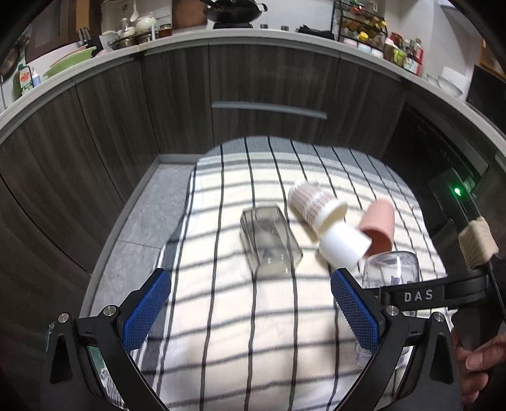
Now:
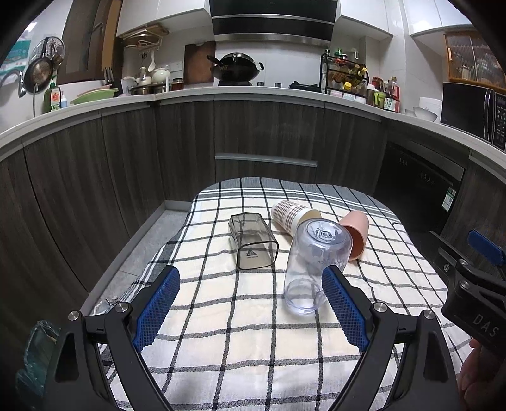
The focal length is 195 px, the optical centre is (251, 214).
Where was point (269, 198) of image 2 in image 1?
[282, 169]
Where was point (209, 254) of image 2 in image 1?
[218, 256]
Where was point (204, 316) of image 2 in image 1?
[223, 340]
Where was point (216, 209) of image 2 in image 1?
[220, 187]
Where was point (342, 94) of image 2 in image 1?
[357, 44]
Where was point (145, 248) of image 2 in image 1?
[142, 211]
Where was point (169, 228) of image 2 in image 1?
[165, 184]
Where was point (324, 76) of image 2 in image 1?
[336, 23]
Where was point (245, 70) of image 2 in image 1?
[245, 12]
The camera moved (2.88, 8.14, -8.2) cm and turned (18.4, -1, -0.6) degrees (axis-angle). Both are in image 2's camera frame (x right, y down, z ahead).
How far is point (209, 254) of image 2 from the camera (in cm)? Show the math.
Same point in image 1: (218, 256)
Lens distortion: small
With the camera's turn undone = (218, 256) rotated by (-18.4, 1, 0.6) degrees = (216, 328)
Shift in y = 328 − 254 = 74 px
Pixels from centre = 328 − 214 = 114 px
Depth = (focal length × move down − pixels from centre × move ahead) ÷ shift = (195 × 8.14 − 114 × (-8.2)) ÷ 74 = (1587.3 − (-934.8)) ÷ 74 = 2522.1 ÷ 74 = 34.1 cm
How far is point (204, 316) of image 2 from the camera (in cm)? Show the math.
Same point in image 1: (223, 340)
Lens distortion: too large to triangulate
Depth by eye ≈ 23.1 cm
